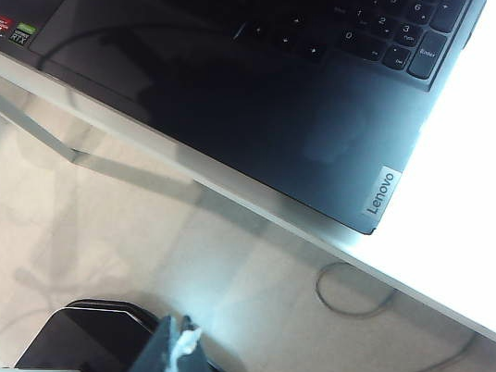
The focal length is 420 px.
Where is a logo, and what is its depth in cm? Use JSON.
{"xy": [376, 204], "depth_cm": 23.8}
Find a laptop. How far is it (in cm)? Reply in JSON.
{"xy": [293, 55], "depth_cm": 28.3}
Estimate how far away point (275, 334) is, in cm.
91.9
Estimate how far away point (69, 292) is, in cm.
103.7
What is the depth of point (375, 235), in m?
0.250
